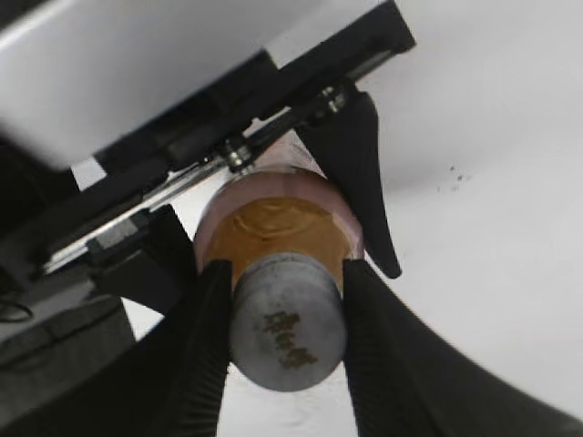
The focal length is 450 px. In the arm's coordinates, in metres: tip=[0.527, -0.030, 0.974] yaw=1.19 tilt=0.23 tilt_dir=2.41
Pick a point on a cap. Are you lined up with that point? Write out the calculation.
Cap: pixel (284, 336)
Spot straight below the gripper: (289, 295)
Offset right in the picture: about -0.004 m
Offset up in the picture: about 0.002 m
Picture right, in the arm's axes = (cos(yaw), sin(yaw)) = (cos(1.19), sin(1.19)) = (0.372, 0.928)
Picture up, in the arm's axes = (-sin(yaw), cos(yaw)) = (-0.928, 0.372)
Move = offset right * picture right + offset up * picture up = -0.004 * (0.372, 0.928) + 0.002 * (-0.928, 0.372) = (-0.003, -0.003) m
Target = tip + move = (0.527, -0.030) + (-0.003, -0.003) = (0.524, -0.033) m
Distance to move = sqrt((-0.003)^2 + (-0.003)^2) = 0.004 m
Lined up (within 0.02 m)? 0.004 < 0.02, so yes
